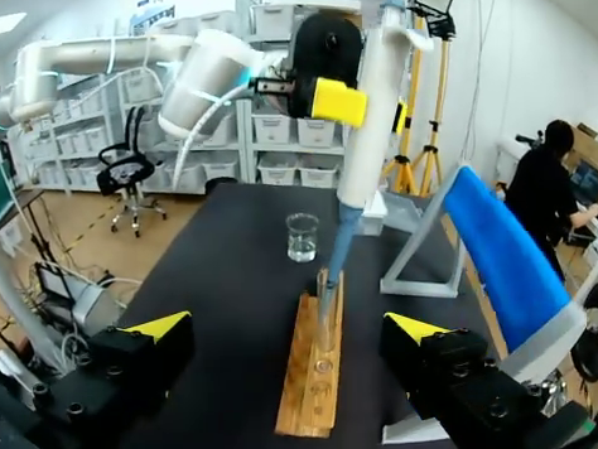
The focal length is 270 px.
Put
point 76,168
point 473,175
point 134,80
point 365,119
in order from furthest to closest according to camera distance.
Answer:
point 76,168
point 134,80
point 473,175
point 365,119

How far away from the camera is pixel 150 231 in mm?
1888

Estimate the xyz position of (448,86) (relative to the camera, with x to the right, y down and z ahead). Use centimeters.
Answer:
(136.5, -124.0, 189.9)

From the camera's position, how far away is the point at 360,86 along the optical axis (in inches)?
5.72

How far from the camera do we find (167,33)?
4.838 ft

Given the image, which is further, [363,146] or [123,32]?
[123,32]

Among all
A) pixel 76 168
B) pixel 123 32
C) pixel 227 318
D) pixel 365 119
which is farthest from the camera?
pixel 76 168

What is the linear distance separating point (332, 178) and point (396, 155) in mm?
533

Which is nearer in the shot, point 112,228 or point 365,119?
point 365,119

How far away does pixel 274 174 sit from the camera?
6.920 feet

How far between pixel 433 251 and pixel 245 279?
17.05 inches

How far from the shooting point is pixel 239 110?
1.810 meters

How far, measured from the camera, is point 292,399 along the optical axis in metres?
0.298

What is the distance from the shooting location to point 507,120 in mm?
1935

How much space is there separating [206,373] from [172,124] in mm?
372

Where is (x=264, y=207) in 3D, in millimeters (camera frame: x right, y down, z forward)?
(-96, -47, 734)

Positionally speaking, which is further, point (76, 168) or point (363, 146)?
point (76, 168)

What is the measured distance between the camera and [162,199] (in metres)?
2.297

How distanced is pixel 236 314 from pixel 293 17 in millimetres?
1893

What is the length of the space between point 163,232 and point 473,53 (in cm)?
313.1

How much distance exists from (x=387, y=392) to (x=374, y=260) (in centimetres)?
29.8

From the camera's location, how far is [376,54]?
127 millimetres

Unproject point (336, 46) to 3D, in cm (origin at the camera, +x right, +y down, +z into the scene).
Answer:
(3.6, -16.6, 20.7)
